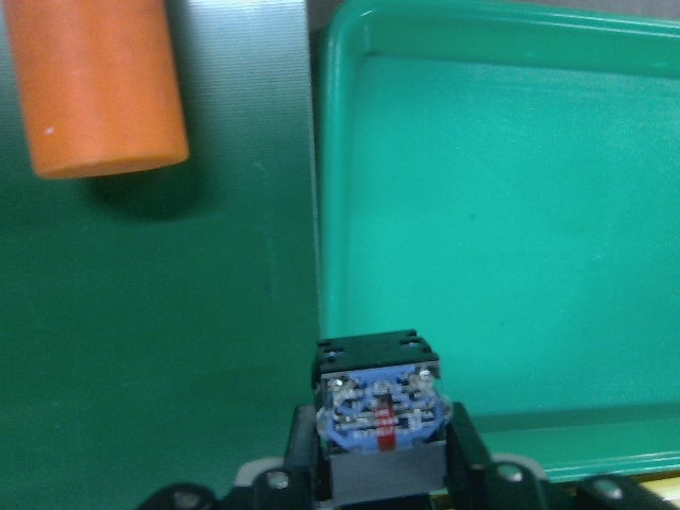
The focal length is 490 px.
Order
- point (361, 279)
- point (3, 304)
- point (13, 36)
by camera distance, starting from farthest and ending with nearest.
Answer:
point (361, 279)
point (3, 304)
point (13, 36)

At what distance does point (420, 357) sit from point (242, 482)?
0.204 feet

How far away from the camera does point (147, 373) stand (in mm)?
188

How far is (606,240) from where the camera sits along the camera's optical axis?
0.952ft

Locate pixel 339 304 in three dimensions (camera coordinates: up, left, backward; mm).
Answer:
(-26, 1, -261)

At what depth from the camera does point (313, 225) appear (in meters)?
0.191

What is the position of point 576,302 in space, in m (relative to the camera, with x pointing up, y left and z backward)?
(-0.028, -0.138, -0.292)

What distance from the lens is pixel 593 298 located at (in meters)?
0.294

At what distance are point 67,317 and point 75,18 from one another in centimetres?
10.2

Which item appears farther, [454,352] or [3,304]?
[454,352]

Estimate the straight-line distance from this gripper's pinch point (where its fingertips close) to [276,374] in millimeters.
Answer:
53

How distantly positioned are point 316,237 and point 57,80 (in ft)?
0.321

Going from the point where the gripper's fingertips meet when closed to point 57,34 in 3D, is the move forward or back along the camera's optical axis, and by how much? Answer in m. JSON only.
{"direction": "back", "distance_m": 0.019}

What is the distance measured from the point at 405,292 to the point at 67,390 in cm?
16.7

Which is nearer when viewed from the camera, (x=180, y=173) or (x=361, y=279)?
(x=180, y=173)

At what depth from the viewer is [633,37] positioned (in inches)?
10.09

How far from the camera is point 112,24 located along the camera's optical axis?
0.145 metres

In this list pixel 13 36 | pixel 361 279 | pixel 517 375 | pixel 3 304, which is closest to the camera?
pixel 13 36

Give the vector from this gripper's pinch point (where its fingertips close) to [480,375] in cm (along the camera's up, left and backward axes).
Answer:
(-1.3, -6.9, -12.8)

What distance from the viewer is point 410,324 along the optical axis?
0.277 meters

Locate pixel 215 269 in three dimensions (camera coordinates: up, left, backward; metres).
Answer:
(-0.005, 0.048, -0.187)

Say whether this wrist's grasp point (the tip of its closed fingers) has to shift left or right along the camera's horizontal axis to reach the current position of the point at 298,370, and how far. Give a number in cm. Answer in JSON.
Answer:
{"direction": "left", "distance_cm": 2.9}

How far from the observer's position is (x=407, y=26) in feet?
0.788

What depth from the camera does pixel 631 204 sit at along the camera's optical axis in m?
0.290

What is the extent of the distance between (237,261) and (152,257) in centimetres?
3.1

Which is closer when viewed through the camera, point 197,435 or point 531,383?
point 197,435

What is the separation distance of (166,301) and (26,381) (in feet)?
0.192
